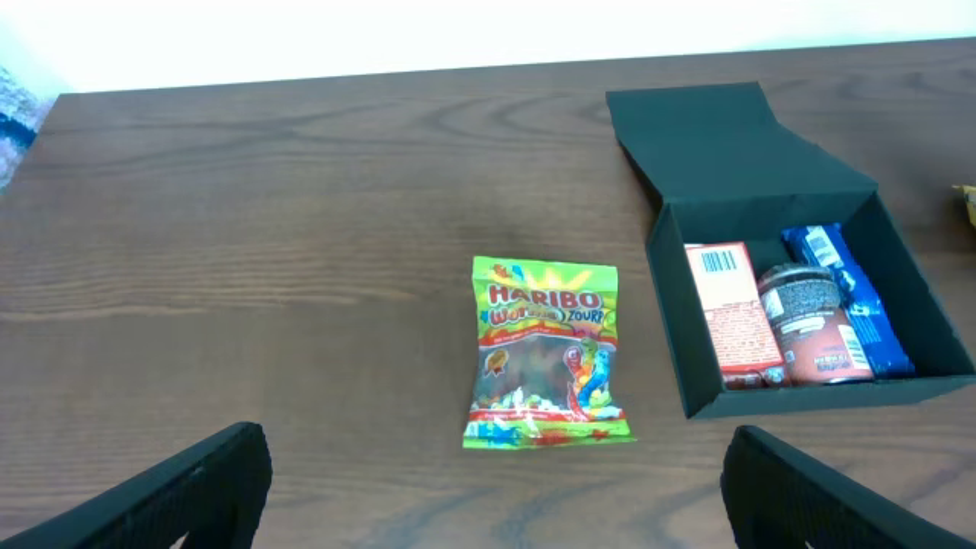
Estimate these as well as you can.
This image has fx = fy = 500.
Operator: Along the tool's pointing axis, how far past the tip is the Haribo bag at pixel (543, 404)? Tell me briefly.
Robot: 25.3 cm or so.
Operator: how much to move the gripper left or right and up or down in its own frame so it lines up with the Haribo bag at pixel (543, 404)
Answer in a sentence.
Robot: Move the gripper 4.4 cm right and 20.7 cm down.
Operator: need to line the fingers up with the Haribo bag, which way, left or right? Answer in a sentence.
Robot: I'm going with right.
